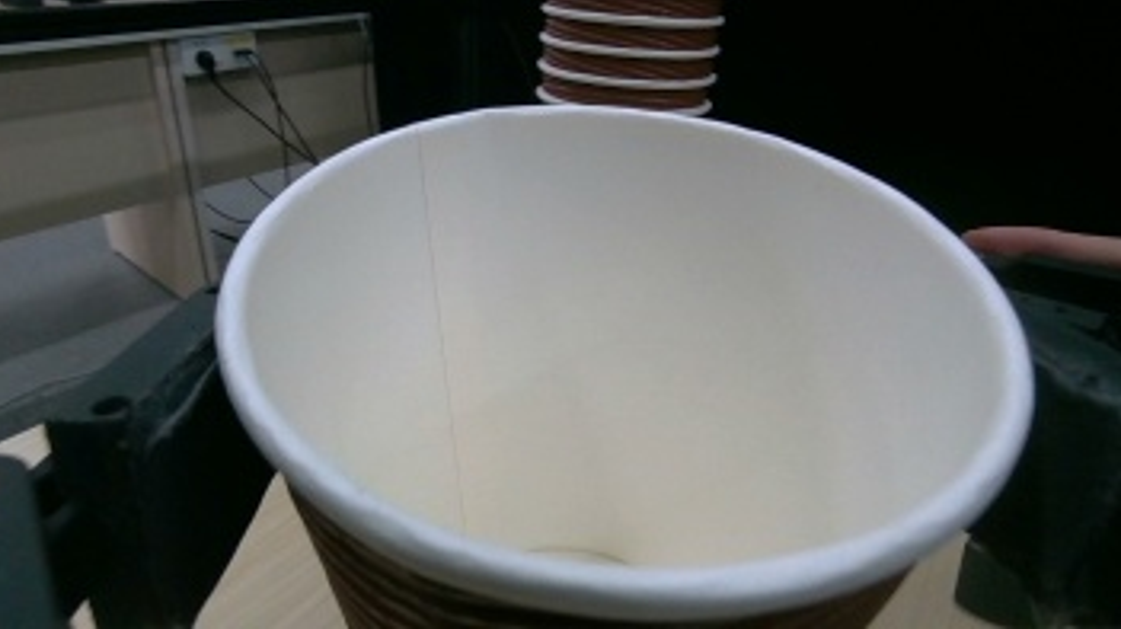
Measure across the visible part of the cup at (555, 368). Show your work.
Actual span ≈ 7.6 cm
Endpoints: (221, 368), (1029, 368)
Span in pixels = 1029 - 221 = 808 px
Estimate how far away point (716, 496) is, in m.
0.125
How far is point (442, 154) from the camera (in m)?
0.111
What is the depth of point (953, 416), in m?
0.072
